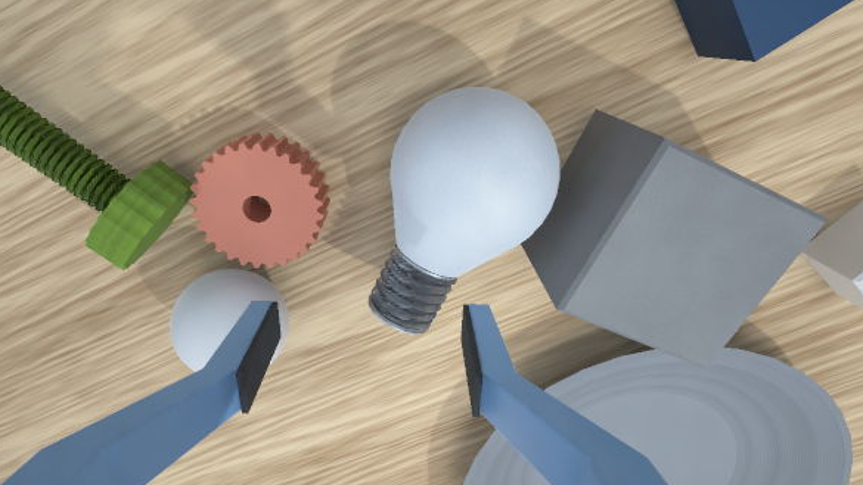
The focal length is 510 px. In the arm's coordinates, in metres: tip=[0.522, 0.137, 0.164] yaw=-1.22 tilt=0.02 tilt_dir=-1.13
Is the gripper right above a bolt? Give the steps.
Bolt: pixel (70, 165)
Where the gripper would land: (381, 227)
Gap right in the picture ≈ -0.100 m
Gap up in the picture ≈ 0.030 m
Picture right, in the arm's axes = (cos(yaw), sin(yaw)) = (cos(-1.22), sin(-1.22)) = (0.344, -0.939)
Picture up, in the arm's axes = (-sin(yaw), cos(yaw)) = (0.939, 0.344)
Move = gap right · picture right + gap up · picture up = -0.100 · (0.344, -0.939) + 0.030 · (0.939, 0.344) = (-0.006, 0.104) m
Goal = tip + move = (0.522, 0.137) + (-0.006, 0.104) = (0.516, 0.241) m
Distance to move = √((-0.006)² + 0.104²) = 0.104 m
Lined up (within 0.02 m)? 0.104 ≥ 0.02, so no
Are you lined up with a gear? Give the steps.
Gear: pixel (251, 217)
Where the gripper would land: (381, 227)
Gap right in the picture ≈ -0.046 m
Gap up in the picture ≈ 0.009 m
Picture right, in the arm's axes = (cos(yaw), sin(yaw)) = (cos(-1.22), sin(-1.22)) = (0.344, -0.939)
Picture up, in the arm's axes = (-sin(yaw), cos(yaw)) = (0.939, 0.344)
Move = gap right · picture right + gap up · picture up = -0.046 · (0.344, -0.939) + 0.009 · (0.939, 0.344) = (-0.007, 0.046) m
Goal = tip + move = (0.522, 0.137) + (-0.007, 0.046) = (0.515, 0.183) m
Distance to move = √((-0.007)² + 0.046²) = 0.047 m
Lined up (within 0.02 m)? 0.047 ≥ 0.02, so no
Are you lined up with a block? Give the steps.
Block: pixel (663, 241)
Where the gripper would land: (381, 227)
Gap right in the picture ≈ 0.083 m
Gap up in the picture ≈ 0.018 m (measured parallel to the ground, though from here the point appears below the landing spot)
Picture right, in the arm's axes = (cos(yaw), sin(yaw)) = (cos(-1.22), sin(-1.22)) = (0.344, -0.939)
Picture up, in the arm's axes = (-sin(yaw), cos(yaw)) = (0.939, 0.344)
Move = gap right · picture right + gap up · picture up = 0.083 · (0.344, -0.939) + 0.018 · (0.939, 0.344) = (0.045, -0.072) m
Goal = tip + move = (0.522, 0.137) + (0.045, -0.072) = (0.567, 0.065) m
Distance to move = √(0.045² + (-0.072)²) = 0.085 m
Lined up (within 0.02 m)? 0.085 ≥ 0.02, so no
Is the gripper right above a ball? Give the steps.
Ball: pixel (219, 313)
Where the gripper would land: (381, 227)
Gap right in the picture ≈ -0.055 m
Gap up in the picture ≈ -0.018 m
Picture right, in the arm's axes = (cos(yaw), sin(yaw)) = (cos(-1.22), sin(-1.22)) = (0.344, -0.939)
Picture up, in the arm's axes = (-sin(yaw), cos(yaw)) = (0.939, 0.344)
Move = gap right · picture right + gap up · picture up = -0.055 · (0.344, -0.939) + (-0.018) · (0.939, 0.344) = (-0.036, 0.045) m
Goal = tip + move = (0.522, 0.137) + (-0.036, 0.045) = (0.486, 0.182) m
Distance to move = √((-0.036)² + 0.045²) = 0.058 m
Lined up (within 0.02 m)? 0.058 ≥ 0.02, so no
